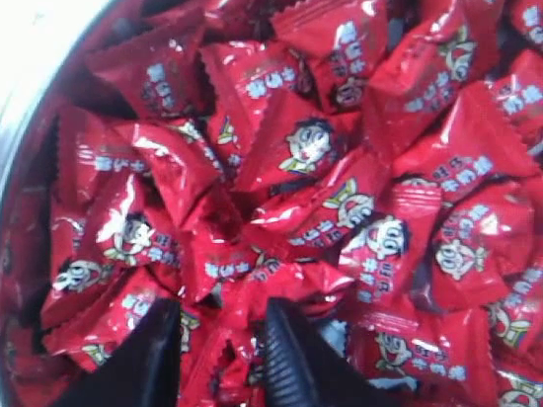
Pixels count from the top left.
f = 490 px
Is the gripper going to be short of the red candy at [482, 245] even after moving 0.01 m in the direction it points? Reply YES or NO.
YES
In the wrist camera image, does the gripper need to move up or down to point straight at the red candy at [482, 245]?
up
Could you work out how far sideways the hand must move to line up with the red candy at [482, 245]?
right 0.072 m
